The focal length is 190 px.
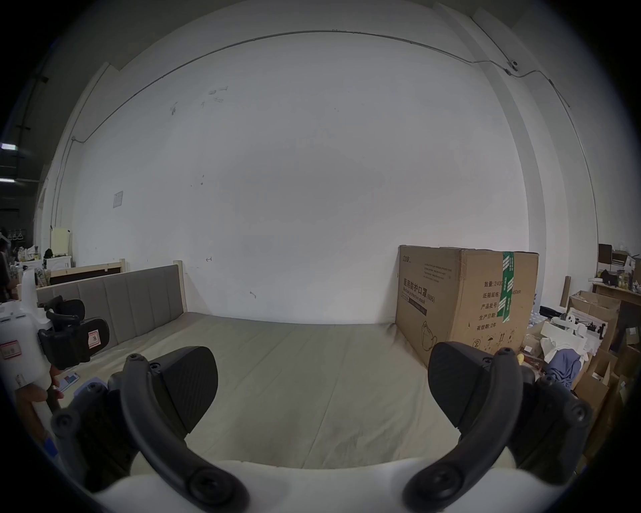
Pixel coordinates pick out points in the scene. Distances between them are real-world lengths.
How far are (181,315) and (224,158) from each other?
115.9 cm

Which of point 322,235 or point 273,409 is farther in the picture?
point 322,235

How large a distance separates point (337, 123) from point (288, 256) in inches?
37.18

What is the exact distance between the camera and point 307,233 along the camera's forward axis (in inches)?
44.54

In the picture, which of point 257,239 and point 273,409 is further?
point 257,239

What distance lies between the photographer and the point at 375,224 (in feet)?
3.633

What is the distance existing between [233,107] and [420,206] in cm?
156.4

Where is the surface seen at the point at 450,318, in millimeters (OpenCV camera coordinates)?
(450, 211, 533)

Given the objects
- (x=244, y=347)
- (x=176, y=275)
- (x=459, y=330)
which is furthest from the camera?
(x=176, y=275)

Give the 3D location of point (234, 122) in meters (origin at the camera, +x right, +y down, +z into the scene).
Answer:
(-0.642, -1.007, 1.094)

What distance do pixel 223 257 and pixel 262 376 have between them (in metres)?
0.836

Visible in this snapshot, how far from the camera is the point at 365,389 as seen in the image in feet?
1.775

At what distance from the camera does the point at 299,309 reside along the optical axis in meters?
1.162

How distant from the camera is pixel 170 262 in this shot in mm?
1183

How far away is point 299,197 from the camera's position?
3.666 feet

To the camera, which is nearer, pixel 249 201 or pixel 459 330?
pixel 459 330

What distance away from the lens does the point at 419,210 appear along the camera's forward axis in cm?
108.2

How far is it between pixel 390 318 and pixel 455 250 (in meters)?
0.737

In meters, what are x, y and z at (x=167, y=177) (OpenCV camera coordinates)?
(-1.257, -0.650, 1.141)

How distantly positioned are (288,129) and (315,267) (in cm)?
94.0

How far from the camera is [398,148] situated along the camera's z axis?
105.5 cm

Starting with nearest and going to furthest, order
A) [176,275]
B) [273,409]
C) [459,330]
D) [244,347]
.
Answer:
[273,409] < [459,330] < [244,347] < [176,275]

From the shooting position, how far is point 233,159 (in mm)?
1116
